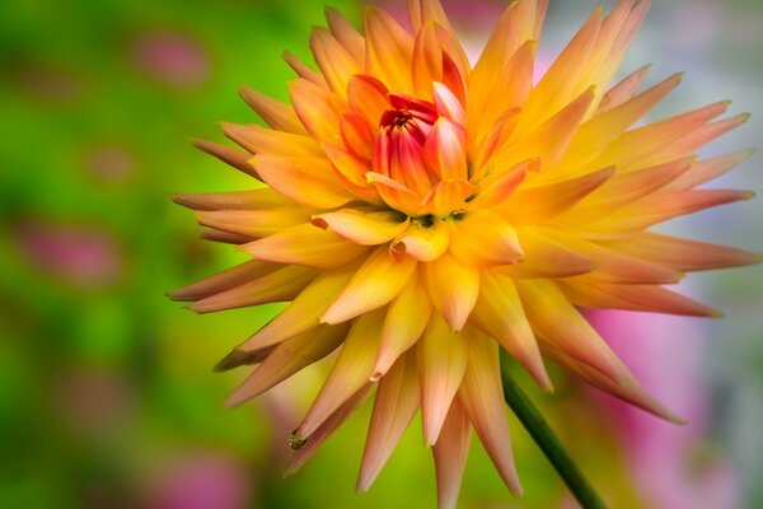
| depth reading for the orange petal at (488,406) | 13.1 inches |
